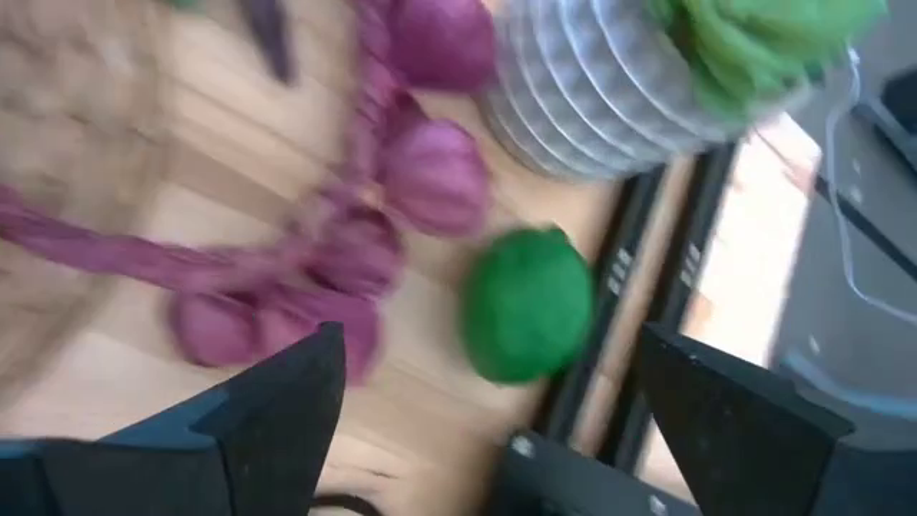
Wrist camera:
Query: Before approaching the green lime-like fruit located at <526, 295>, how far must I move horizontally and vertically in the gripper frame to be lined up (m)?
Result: Right by 0.022 meters, down by 0.037 meters
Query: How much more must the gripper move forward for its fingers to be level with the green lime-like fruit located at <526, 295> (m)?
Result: ~0.104 meters
